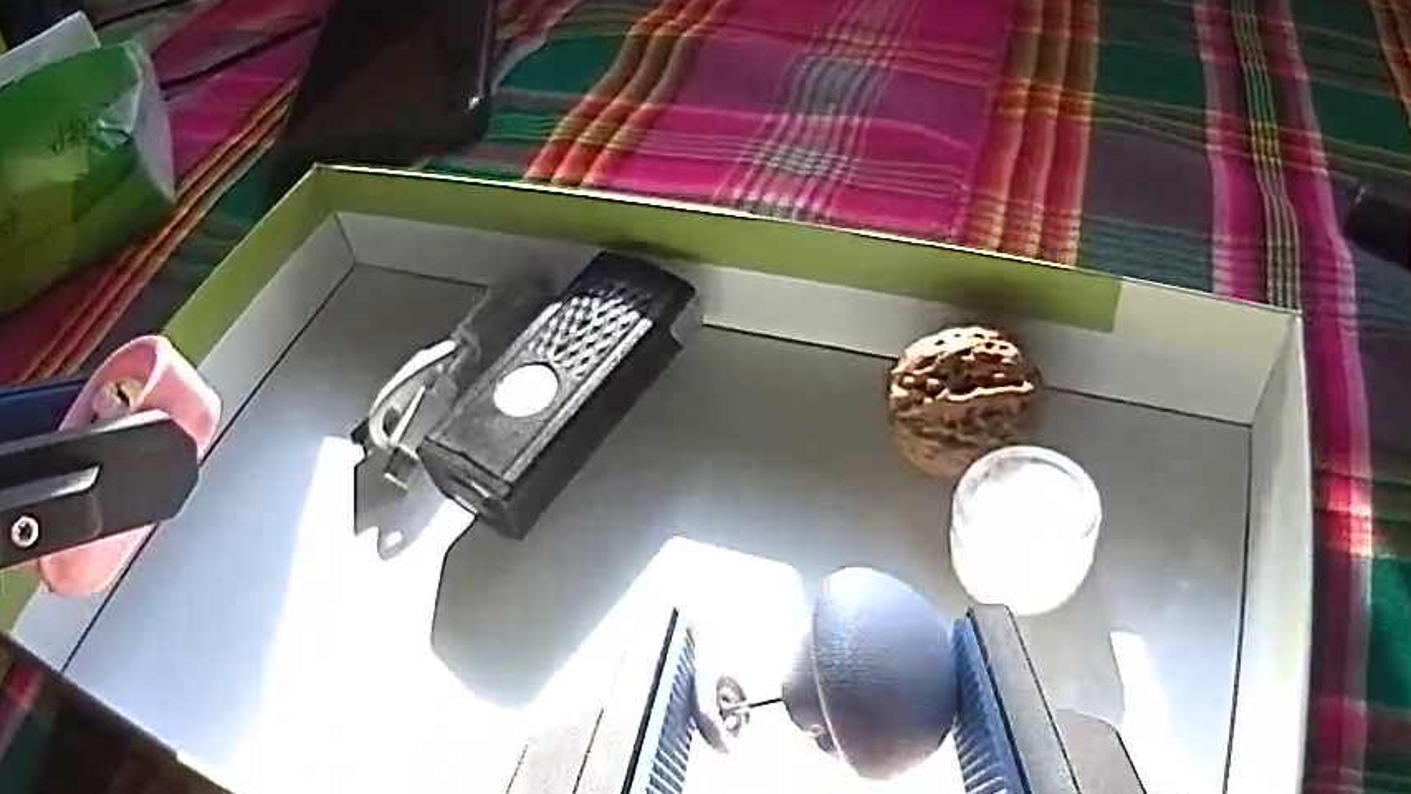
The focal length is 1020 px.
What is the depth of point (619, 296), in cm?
21.7
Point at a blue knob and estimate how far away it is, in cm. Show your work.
Pixel: (879, 677)
Edges: (849, 765), (906, 583)
Size in the image = sqrt((906 - 849)^2 + (765 - 583)^2) = 191 px
Actual size: about 2.1 cm
Depth = focal length * actual size / size in the image = 1020 * 2.1 / 191 = 11.2 cm
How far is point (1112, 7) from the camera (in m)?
0.347
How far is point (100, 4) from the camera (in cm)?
44.7
